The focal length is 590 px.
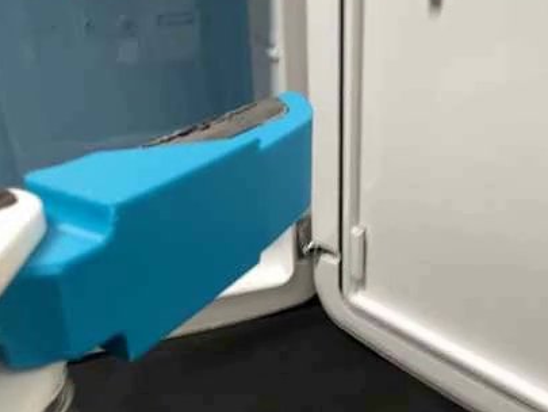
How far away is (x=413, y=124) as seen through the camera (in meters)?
0.32

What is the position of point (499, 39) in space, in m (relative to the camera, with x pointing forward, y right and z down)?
(0.267, 0.102, -0.075)

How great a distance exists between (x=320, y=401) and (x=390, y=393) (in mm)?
43

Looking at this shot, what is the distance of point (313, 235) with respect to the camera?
40.4cm

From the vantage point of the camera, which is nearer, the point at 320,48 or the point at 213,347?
the point at 320,48

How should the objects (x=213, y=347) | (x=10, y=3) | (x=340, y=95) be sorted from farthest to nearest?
(x=10, y=3) > (x=213, y=347) > (x=340, y=95)

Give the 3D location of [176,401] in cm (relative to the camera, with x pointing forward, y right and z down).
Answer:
(36.4, -6.0, 12.1)

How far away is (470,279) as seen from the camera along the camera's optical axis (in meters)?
0.31

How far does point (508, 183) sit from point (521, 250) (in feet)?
0.11

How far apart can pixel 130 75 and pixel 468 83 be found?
1.134 feet

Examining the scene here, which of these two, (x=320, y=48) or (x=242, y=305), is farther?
(x=242, y=305)

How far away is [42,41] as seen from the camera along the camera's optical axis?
0.51 m

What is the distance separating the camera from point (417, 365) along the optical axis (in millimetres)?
358

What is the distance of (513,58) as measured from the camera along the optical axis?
0.26m

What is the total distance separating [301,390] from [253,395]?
29 millimetres

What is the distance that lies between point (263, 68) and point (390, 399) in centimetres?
23.3

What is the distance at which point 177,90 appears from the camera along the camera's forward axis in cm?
56.0

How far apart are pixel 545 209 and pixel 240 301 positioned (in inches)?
8.79

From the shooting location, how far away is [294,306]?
1.443 feet

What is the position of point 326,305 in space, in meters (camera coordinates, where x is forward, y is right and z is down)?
(0.414, 0.037, 0.071)

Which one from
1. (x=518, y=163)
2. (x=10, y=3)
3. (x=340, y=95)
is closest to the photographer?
(x=518, y=163)

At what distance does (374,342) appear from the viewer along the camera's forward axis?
1.261ft

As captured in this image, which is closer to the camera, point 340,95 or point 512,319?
point 512,319
